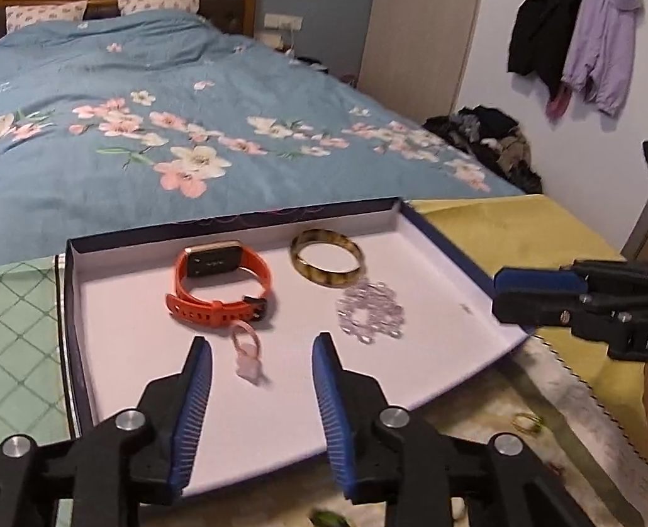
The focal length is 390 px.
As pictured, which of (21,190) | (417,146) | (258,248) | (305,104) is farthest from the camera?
(305,104)

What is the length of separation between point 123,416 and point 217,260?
0.198 metres

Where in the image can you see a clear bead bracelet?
(370,312)

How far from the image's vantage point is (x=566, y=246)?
17.81 inches

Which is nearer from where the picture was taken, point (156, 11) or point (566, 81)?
point (566, 81)

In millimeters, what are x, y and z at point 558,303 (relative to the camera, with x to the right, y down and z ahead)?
(116, 20, 164)

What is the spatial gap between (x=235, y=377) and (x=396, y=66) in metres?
2.462

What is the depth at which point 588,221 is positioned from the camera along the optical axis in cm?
140.6

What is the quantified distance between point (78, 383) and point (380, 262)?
0.252m

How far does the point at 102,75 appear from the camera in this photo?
81.6 centimetres

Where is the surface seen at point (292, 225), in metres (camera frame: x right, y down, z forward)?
(-0.026, -0.031, 0.320)

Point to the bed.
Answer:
(144, 118)

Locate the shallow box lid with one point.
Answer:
(456, 259)

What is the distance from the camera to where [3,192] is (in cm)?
35.9

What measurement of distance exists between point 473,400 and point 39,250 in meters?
0.428

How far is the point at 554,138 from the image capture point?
4.850ft

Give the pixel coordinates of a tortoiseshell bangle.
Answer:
[328, 257]

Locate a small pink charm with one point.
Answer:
(246, 355)

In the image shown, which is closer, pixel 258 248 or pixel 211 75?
pixel 258 248

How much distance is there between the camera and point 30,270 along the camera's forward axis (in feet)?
0.725

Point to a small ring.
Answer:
(528, 422)

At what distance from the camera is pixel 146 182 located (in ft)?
1.470

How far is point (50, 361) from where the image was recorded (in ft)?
0.594
